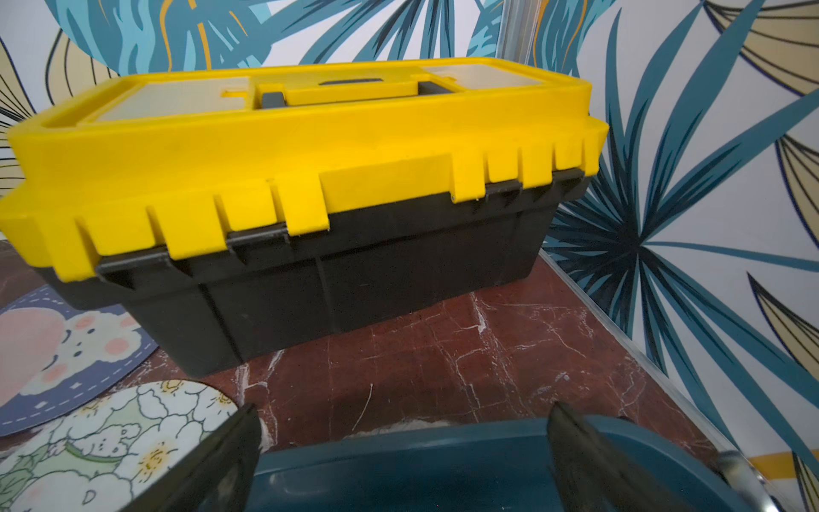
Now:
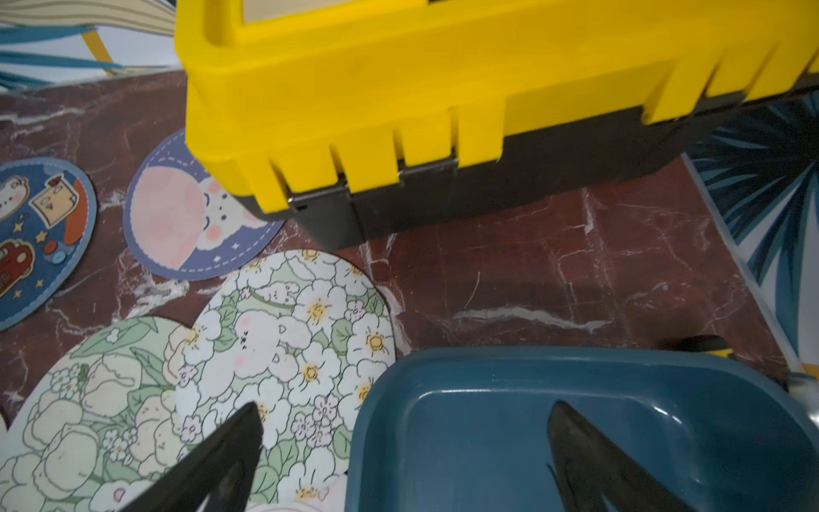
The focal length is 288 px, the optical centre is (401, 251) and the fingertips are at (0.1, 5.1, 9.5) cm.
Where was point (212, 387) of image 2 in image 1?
out of view
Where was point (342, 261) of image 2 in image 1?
[209, 389]
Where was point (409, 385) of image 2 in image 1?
out of view
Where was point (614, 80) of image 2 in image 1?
[412, 169]
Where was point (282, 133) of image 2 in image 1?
[96, 196]
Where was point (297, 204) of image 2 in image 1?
[105, 271]
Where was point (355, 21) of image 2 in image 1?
[184, 118]
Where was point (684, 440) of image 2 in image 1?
out of view
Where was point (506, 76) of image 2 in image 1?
[319, 162]
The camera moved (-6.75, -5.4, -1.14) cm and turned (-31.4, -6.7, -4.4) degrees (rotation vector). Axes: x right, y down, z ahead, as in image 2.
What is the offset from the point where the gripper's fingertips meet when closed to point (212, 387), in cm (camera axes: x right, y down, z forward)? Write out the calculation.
Same point in image 1: out of view, so can't triangulate
Estimated depth ~ 23.5 cm
Right of the camera ~ -15.5 cm
Down from the camera ~ 10.3 cm
Offset = (right, down, depth) - fingertips = (-15.5, 10.3, 23.5) - (0.1, 5.1, 9.5) = (-15.6, 5.2, 14.0) cm
Between the fingers? no
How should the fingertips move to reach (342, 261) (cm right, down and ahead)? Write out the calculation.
Same point in image 1: (209, 389)
Lens distortion: small
Without the rotation = (209, 389) rotated by (31.4, 6.7, 4.4) degrees = (265, 207)
Disparity in x = 265 - 342 = -77 px
Pixels from centre = 265 - 401 = -136 px
Depth = (focal length * move right - pixels from centre * move ahead) / disparity = (288 * (-6.75) - (-136) * (-1.14)) / (-77) = (-1944 - 155.04) / (-77) = -2099.04 / (-77) = 27.3 cm
Right of the camera = (x - centre x) * depth / focal length = (342 - 401) * 27.3 / 288 = -5.6 cm
Down from the camera = (y - centre y) * depth / focal length = (261 - 251) * 27.3 / 288 = 0.9 cm
Offset = (right, down, depth) - fingertips = (-5.6, 0.9, 27.3) - (0.1, 5.1, 9.5) = (-5.7, -4.2, 17.8) cm
Between the fingers? no
